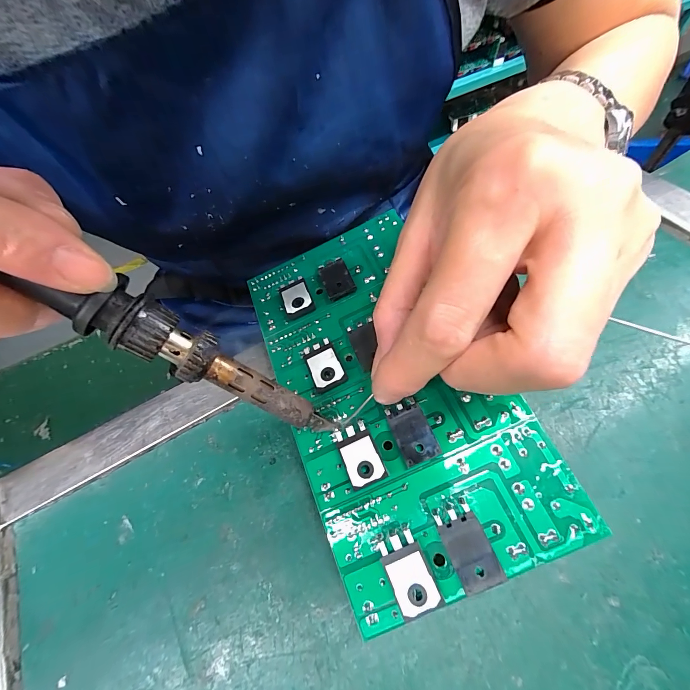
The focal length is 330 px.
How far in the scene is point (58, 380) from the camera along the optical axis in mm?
1095

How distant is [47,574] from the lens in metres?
0.140

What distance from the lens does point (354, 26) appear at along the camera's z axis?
0.144 metres

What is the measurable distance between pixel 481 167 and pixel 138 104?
0.451 ft

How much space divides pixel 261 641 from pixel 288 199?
211mm

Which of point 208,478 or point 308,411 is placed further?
point 208,478

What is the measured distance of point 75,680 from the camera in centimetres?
12.4

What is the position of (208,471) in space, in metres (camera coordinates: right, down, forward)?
(-0.065, 0.060, 0.159)

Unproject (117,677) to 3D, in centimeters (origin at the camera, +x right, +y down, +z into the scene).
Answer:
(-8.5, 12.4, 12.4)

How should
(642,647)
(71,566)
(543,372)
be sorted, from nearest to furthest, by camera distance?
(543,372) < (642,647) < (71,566)

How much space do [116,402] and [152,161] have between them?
1117 millimetres

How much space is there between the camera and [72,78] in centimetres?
11.7

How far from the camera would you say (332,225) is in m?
0.231

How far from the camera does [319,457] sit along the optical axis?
145 millimetres

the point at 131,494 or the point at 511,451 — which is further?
the point at 131,494

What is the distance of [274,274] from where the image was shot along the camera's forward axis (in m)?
0.195

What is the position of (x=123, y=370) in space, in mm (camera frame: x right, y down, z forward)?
(-727, 84, 1091)

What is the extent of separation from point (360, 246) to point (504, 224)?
113mm

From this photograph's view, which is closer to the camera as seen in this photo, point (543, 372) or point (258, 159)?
point (543, 372)

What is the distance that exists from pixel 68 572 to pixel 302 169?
0.217m

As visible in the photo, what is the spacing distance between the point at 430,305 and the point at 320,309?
9.4cm

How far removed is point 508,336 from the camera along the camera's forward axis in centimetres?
8.3

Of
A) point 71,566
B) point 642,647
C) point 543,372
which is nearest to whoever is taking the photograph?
point 543,372
